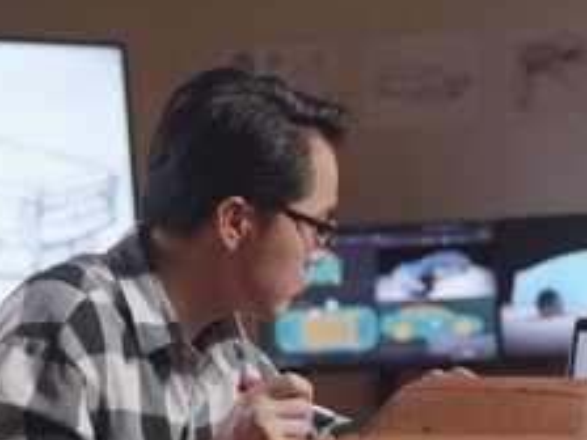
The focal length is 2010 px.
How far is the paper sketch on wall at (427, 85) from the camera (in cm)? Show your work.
Edges: (361, 77), (478, 77)
True size ≈ 29.7 cm
Apparent size = 478 - 361 = 117 px
Distance = focal length * true size / apparent size = 2010 * 29.7 / 117 = 510.2 cm
